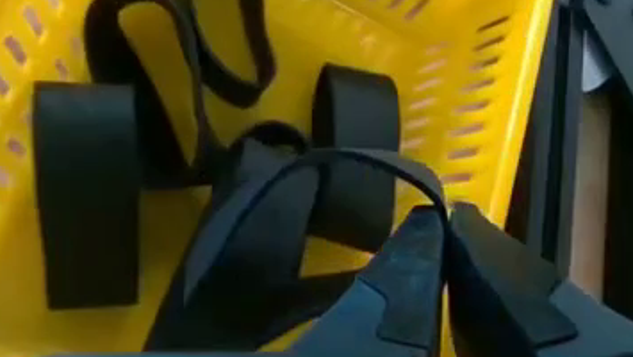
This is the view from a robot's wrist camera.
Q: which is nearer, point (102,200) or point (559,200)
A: point (102,200)
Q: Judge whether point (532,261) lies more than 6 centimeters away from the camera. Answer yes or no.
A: yes
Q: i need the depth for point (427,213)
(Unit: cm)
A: 9.8
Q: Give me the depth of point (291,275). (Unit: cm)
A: 12.5
